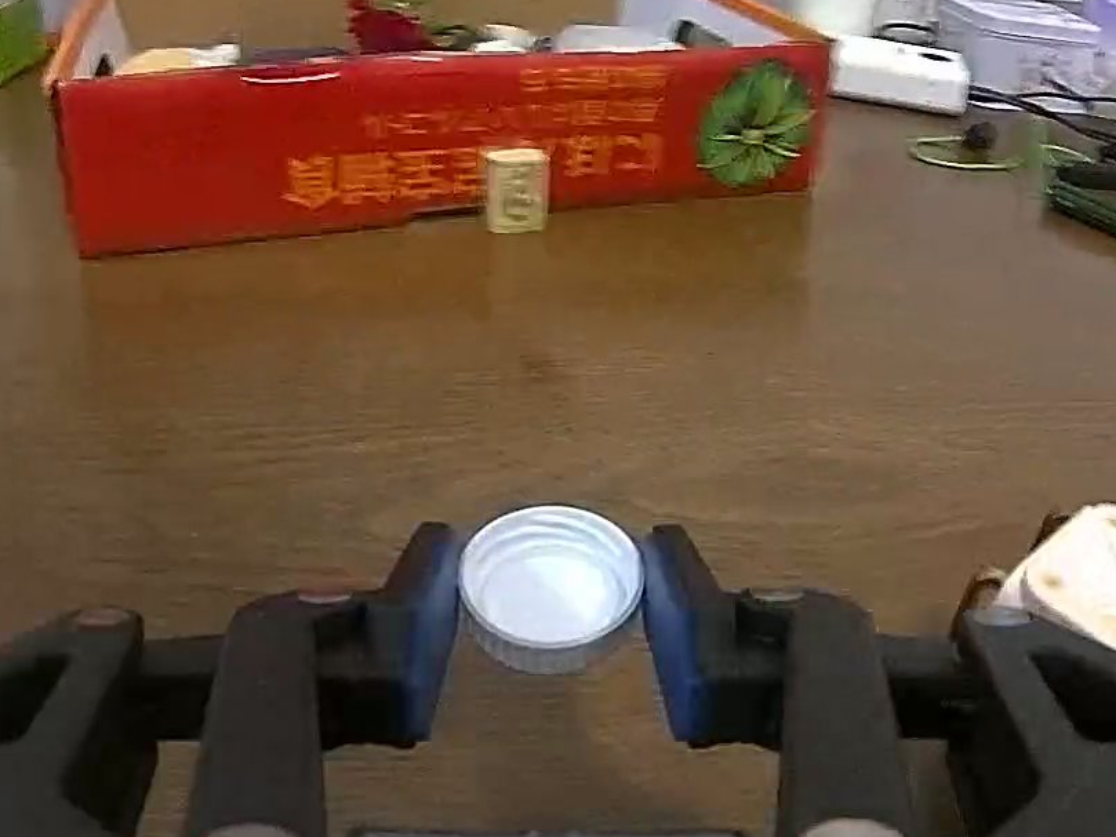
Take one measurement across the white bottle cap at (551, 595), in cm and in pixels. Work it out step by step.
Real span ≈ 2.4 cm
Opposite edges: (551, 506), (551, 673)
Span in the image = 673 - 506 = 167 px
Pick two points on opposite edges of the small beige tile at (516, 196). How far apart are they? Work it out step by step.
Real span ≈ 3.4 cm
Opposite edges: (516, 148), (516, 233)
Span in the image = 233 - 148 = 85 px
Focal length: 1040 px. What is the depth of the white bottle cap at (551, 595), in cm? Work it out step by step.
Distance = focal length * real span / span in the image = 1040 * 2.4 / 167 = 14.9 cm
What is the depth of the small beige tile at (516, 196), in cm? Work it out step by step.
Distance = focal length * real span / span in the image = 1040 * 3.4 / 85 = 41.6 cm
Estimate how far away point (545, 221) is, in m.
0.421
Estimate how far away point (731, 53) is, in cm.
41.7
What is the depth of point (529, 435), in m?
0.289
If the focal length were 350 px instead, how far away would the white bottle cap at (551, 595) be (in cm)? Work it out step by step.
Distance = focal length * real span / span in the image = 350 * 2.4 / 167 = 5.0 cm
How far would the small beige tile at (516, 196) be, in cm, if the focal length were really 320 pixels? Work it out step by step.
Distance = focal length * real span / span in the image = 320 * 3.4 / 85 = 12.8 cm
